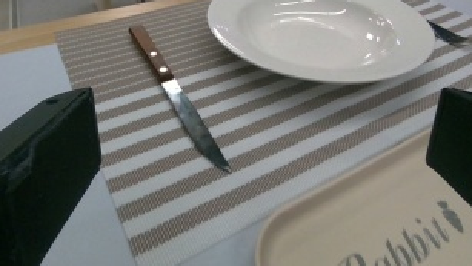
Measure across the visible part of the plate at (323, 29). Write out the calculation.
Real span ≈ 20.4 cm
Edges: (208, 9), (430, 49)
Span in pixels = √((430 - 208)² + (49 - 9)²) = 226 px
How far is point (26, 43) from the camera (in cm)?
39.0
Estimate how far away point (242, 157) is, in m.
0.234
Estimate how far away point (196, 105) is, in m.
0.277
